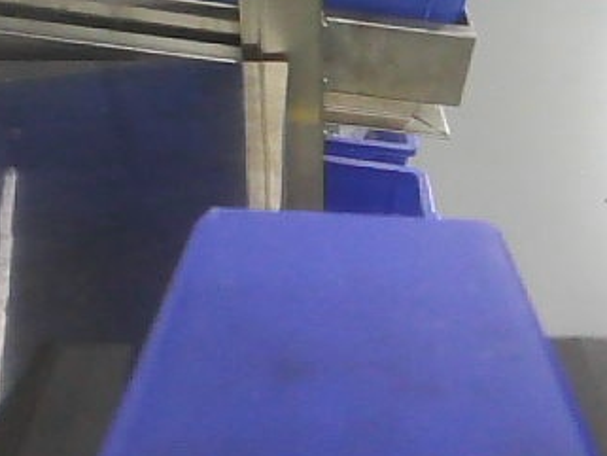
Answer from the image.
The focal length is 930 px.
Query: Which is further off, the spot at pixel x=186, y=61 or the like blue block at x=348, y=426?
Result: spot at pixel x=186, y=61
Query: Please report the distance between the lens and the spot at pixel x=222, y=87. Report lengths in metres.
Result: 0.674
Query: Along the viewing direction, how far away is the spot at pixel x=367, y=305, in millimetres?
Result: 97
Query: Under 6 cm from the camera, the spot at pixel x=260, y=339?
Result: No.
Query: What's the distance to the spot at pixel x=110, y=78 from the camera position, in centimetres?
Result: 68.9
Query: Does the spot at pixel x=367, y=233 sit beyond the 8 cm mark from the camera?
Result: Yes.
